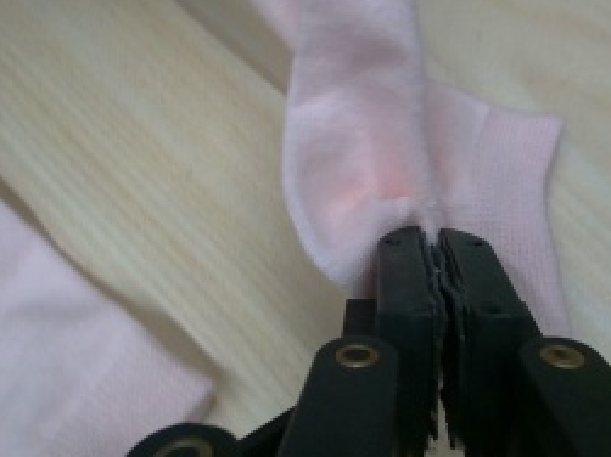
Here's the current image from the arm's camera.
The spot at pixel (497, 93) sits 13 centimetres from the camera.
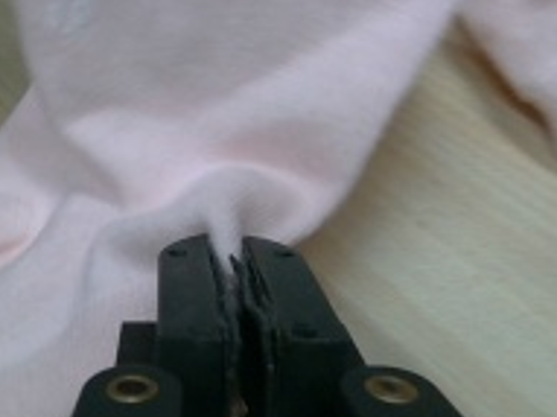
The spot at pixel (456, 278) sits 13 centimetres from the camera.
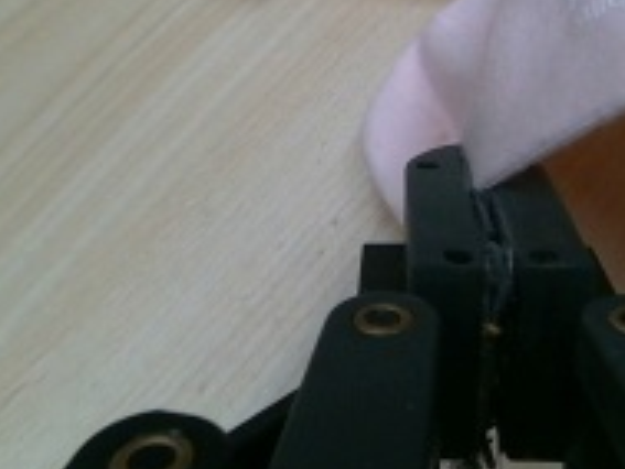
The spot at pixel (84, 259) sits 15 centimetres from the camera.
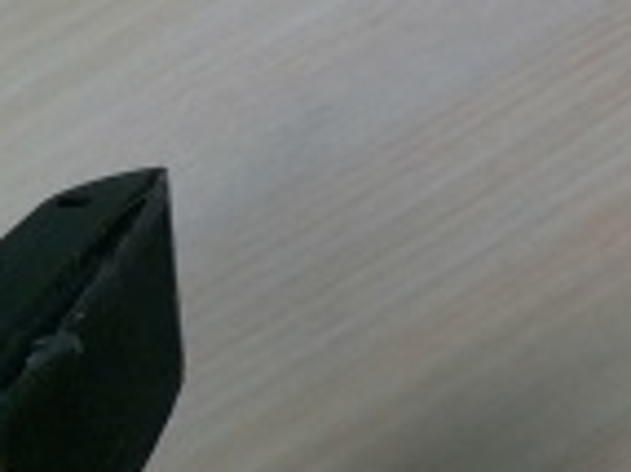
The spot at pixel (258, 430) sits 14 centimetres from the camera.
